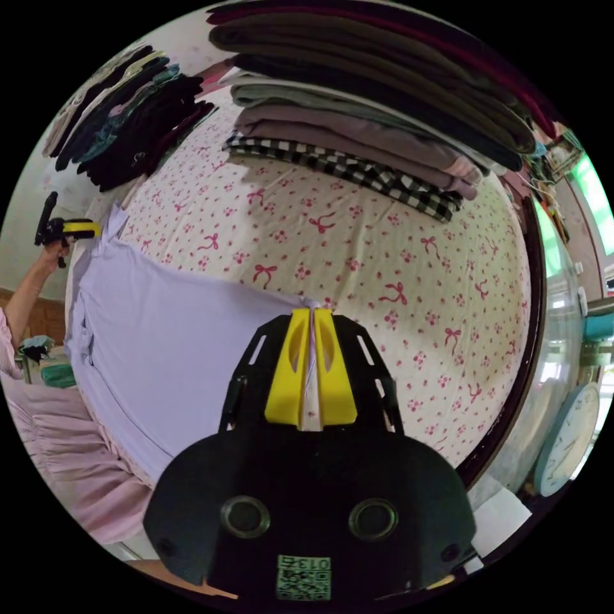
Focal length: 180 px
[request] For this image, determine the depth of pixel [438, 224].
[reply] 236 millimetres
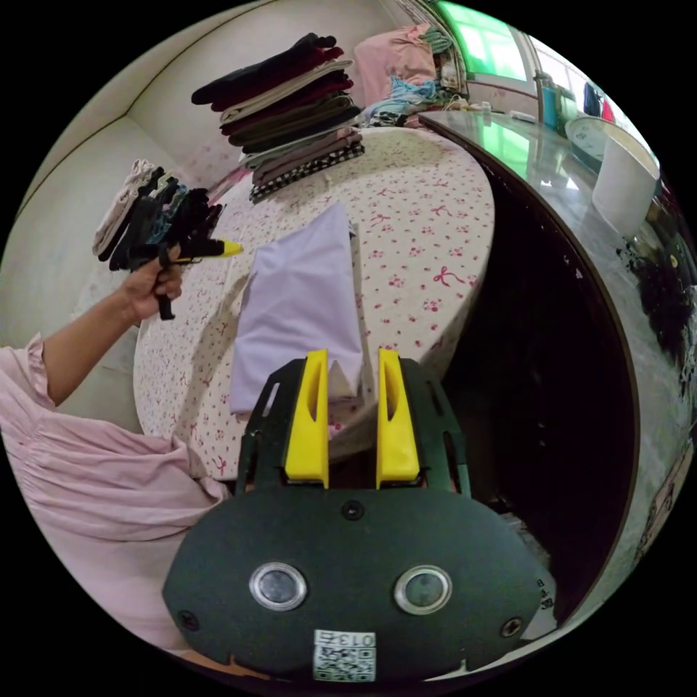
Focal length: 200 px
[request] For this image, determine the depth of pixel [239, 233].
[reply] 557 millimetres
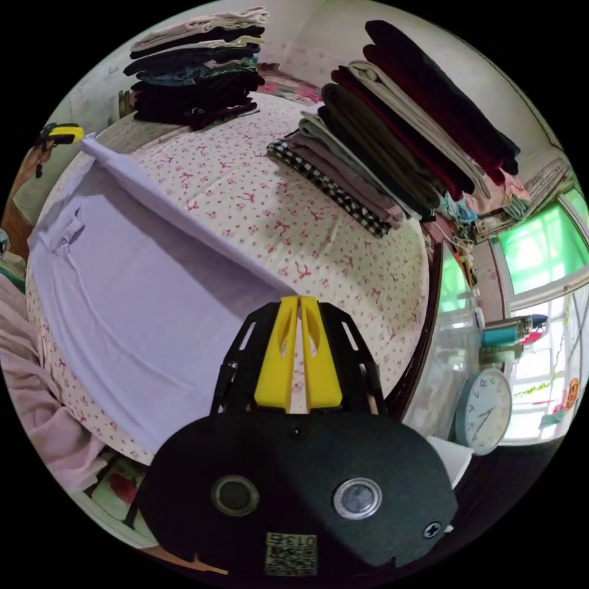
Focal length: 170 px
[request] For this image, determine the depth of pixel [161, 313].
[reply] 254 millimetres
